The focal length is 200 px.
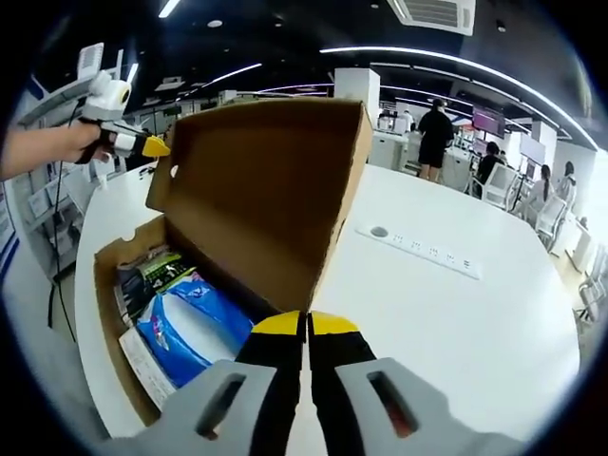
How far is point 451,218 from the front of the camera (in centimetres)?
48.5

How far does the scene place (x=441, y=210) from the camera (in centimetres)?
52.3

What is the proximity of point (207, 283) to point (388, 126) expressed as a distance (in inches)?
226.63

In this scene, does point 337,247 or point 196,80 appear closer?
point 337,247

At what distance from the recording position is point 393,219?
46.3 cm

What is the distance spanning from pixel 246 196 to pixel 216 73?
253.50 inches

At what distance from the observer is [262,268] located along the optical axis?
165mm

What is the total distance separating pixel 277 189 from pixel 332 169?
0.160 ft

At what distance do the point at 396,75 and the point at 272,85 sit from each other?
391.9cm

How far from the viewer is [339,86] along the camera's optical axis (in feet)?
14.919

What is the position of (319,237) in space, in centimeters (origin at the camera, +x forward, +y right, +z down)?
(14.1, 1.1, 0.9)

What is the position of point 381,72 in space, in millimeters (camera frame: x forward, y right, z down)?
(4150, 2180, -4301)

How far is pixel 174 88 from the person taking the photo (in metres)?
4.236

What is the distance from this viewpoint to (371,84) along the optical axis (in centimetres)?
424.5

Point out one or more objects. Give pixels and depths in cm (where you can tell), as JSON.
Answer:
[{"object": "white power strip", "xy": [418, 249], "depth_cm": 36.0}, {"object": "brown cardboard shoe box", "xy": [109, 275]}, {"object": "blue soft pack", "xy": [185, 322], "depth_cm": 13.9}, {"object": "dark green packet", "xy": [152, 275], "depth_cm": 20.4}]

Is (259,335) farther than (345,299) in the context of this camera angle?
No

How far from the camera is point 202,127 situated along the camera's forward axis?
0.222m

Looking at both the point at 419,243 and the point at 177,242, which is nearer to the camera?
the point at 177,242
